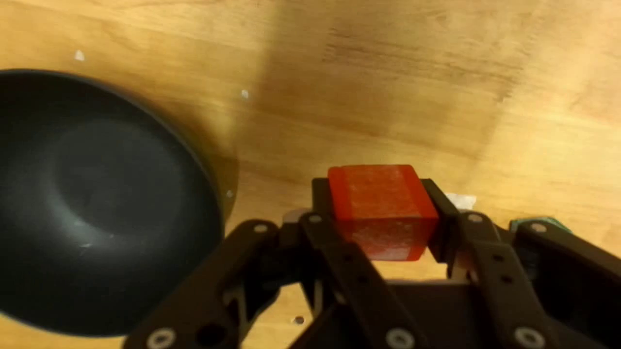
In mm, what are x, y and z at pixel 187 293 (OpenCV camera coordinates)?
(-31, 29, 87)

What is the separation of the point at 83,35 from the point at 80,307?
181 millimetres

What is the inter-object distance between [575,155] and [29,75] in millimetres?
357

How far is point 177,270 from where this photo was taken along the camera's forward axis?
25.8 centimetres

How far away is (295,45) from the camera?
0.761ft

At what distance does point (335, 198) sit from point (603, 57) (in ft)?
0.764

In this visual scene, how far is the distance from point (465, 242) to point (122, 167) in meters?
0.236

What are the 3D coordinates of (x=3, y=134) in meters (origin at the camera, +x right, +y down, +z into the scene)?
(-0.191, -0.026, 0.221)

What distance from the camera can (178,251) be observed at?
264 millimetres

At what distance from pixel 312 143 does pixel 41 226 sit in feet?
0.661

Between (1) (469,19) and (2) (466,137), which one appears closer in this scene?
(1) (469,19)

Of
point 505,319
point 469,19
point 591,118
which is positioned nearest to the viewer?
point 505,319

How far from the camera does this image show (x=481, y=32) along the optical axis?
0.767 feet

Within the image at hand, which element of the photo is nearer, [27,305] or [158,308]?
[158,308]

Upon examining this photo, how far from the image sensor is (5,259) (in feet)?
0.773

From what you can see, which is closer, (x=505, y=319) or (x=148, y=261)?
(x=505, y=319)

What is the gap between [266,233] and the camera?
4.46 inches

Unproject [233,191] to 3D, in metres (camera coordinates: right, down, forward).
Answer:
(-0.060, 0.012, 0.271)

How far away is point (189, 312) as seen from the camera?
8.1cm

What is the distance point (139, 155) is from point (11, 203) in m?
0.087

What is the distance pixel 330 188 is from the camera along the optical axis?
151mm

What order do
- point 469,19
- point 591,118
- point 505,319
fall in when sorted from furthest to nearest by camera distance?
point 591,118, point 469,19, point 505,319

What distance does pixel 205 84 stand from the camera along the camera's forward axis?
24.0cm
